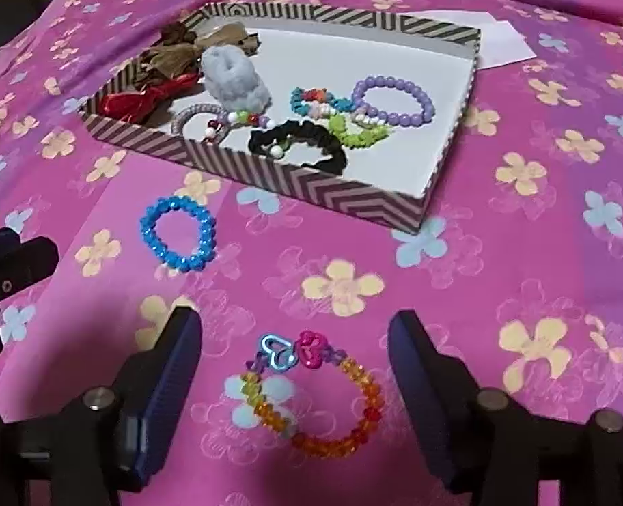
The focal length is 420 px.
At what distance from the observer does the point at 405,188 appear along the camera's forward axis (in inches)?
11.11

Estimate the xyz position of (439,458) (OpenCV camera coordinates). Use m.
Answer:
(0.027, 0.043, 0.076)

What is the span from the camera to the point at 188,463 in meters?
0.199

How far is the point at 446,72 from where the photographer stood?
350 millimetres

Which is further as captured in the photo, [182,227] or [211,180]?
[211,180]

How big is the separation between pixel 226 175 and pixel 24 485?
0.268 metres

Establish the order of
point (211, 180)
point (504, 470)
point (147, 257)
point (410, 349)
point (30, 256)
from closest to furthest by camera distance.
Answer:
point (504, 470) < point (410, 349) < point (30, 256) < point (147, 257) < point (211, 180)

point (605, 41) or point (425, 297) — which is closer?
point (425, 297)

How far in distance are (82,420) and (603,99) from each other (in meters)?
0.449

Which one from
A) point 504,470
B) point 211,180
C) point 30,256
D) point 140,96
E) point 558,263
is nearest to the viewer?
point 504,470

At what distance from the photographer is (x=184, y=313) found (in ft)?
0.379

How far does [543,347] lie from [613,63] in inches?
14.29

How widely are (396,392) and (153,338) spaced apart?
0.484ft

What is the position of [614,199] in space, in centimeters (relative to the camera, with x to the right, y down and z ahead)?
(22.9, -3.4, 25.3)

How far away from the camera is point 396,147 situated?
305mm

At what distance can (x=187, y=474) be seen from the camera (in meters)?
0.195

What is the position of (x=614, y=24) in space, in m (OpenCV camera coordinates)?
(0.422, -0.294, 0.394)

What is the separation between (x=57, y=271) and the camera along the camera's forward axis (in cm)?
28.3

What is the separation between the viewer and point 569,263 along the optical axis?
233mm

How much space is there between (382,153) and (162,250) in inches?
6.85

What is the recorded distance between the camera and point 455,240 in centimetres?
25.5

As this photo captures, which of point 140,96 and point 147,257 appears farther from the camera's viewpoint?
point 140,96

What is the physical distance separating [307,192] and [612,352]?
222 mm
